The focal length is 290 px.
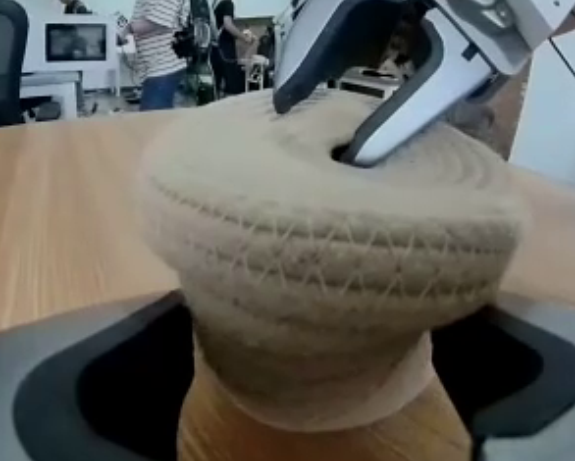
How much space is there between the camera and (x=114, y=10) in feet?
12.520

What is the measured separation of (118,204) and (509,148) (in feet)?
9.182

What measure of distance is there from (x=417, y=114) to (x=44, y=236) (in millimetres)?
268

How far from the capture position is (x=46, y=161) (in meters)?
0.302

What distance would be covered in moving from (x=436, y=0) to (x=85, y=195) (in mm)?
321

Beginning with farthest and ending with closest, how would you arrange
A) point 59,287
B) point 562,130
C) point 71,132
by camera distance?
point 562,130 → point 71,132 → point 59,287

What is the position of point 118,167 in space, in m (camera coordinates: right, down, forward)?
(-0.194, -0.063, 0.313)

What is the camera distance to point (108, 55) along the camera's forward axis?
104.7 cm

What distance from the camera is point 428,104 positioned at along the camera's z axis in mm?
130

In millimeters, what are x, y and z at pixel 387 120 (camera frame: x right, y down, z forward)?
(49, -52, 132)

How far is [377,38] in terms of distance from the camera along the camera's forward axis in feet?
0.516

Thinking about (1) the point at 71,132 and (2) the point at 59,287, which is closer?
(2) the point at 59,287

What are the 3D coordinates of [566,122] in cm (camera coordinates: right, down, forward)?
(223.7, -72.0, 169.3)

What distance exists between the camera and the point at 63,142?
36.0cm

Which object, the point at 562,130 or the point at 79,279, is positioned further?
the point at 562,130

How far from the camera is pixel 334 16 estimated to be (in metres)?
0.127

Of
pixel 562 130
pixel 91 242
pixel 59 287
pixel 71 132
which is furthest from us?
pixel 562 130

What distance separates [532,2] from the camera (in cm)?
8.5

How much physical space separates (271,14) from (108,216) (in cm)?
437.2

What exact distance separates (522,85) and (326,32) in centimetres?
269.2

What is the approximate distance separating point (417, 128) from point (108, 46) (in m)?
1.426

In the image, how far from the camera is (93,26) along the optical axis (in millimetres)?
946
